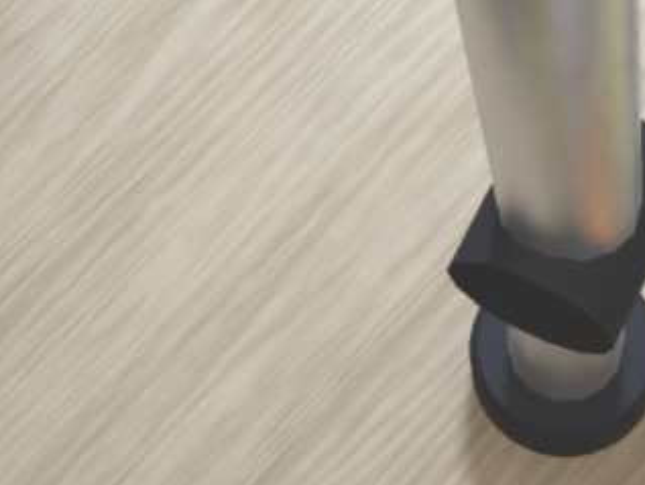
Prompt: Taking depth into account, what's the distance between the spot at [525, 267] and the spot at [587, 106], in centimeters?
Response: 11.3 centimetres

Prompt: The spot at [3, 198] from the spot at [556, 198], distance, in centimeters?
Response: 39.2 centimetres

Prompt: How much distance separates the camera from the spot at [3, 198], in centimeters?
Response: 85.3 centimetres

Prompt: Looking at this photo, what's the depth of the spot at [609, 367], in centimeters?
Response: 72.9 centimetres

Prompt: Could you work out the distance between the spot at [643, 276] and the spot at [615, 327], in centimeters?
Response: 2.3 centimetres

Prompt: What's the distance from my viewpoint to the spot at [556, 198], in centimeters?
Response: 53.2 centimetres

Prompt: What's the camera's distance to the spot at [643, 276], in centimeters?
Response: 60.1 centimetres

